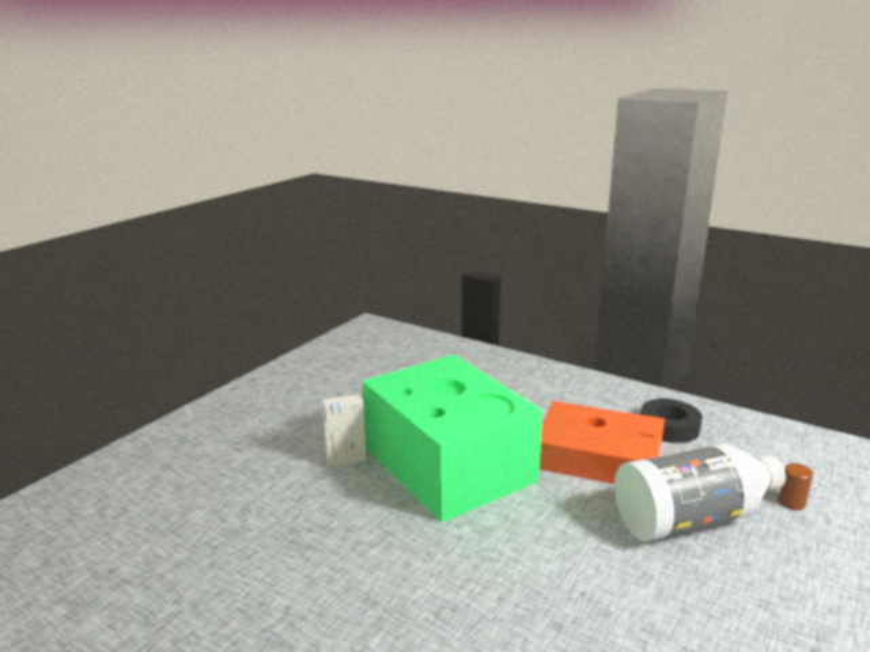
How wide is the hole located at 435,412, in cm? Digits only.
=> 1.9
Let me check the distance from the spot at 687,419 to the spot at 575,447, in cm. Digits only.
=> 15.0
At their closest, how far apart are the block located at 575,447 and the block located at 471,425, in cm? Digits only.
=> 1.0
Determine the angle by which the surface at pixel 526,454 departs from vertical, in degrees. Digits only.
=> 0
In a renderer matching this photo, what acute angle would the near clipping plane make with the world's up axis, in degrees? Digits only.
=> 23
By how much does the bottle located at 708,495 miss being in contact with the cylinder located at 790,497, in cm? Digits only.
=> 0.8
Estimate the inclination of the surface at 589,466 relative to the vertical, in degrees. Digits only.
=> 0
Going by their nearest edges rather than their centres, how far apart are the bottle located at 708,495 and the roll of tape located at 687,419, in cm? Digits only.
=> 8.1
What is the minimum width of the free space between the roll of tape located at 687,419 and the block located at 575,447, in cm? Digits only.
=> 0.8
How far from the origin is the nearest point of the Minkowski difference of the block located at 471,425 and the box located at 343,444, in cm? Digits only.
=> 0.5
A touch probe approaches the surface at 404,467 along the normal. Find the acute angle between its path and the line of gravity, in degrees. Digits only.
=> 90
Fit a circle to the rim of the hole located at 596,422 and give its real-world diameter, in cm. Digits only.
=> 2.0
